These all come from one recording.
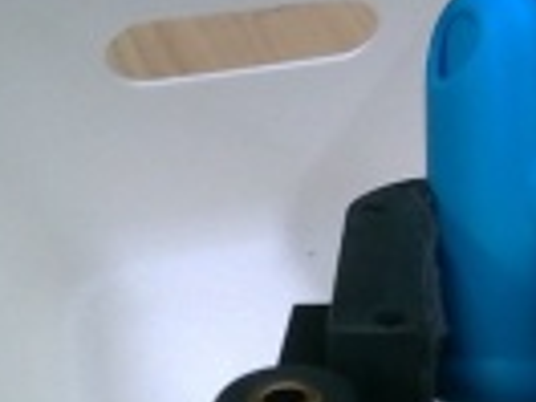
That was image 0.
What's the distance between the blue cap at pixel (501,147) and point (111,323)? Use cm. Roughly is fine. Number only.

24

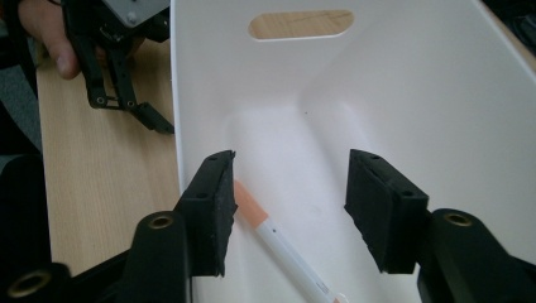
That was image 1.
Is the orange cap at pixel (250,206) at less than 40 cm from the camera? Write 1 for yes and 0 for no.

1

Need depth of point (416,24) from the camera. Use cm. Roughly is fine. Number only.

20

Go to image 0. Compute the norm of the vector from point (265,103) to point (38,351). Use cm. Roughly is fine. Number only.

11

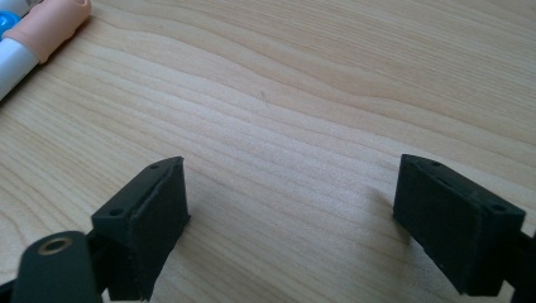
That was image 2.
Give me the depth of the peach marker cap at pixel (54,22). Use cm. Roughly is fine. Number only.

13

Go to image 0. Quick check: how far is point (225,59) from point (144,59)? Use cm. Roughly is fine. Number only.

3

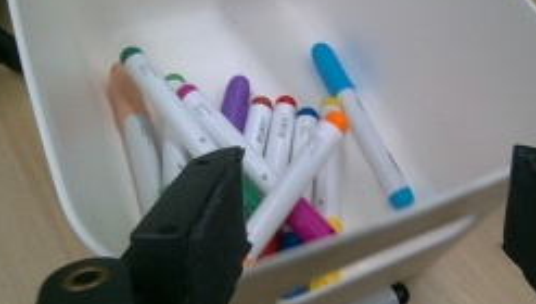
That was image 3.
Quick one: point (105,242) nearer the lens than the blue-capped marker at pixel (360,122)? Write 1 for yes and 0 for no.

1

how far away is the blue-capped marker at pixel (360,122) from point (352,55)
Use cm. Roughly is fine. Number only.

6

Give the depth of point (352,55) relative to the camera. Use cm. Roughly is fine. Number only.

33

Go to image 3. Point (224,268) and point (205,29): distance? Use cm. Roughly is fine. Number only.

29

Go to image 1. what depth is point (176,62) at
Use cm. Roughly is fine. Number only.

12

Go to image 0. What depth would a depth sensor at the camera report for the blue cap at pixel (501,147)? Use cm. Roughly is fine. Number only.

9

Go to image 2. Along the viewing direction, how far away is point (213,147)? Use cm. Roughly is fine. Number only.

11

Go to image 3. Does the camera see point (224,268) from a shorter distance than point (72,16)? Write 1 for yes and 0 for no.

1

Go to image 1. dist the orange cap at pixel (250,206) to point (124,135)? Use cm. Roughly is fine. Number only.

14

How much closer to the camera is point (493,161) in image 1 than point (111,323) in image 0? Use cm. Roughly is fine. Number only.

14

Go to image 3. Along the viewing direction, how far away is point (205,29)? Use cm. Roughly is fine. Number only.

35

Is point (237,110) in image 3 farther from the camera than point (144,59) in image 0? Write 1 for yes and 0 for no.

0

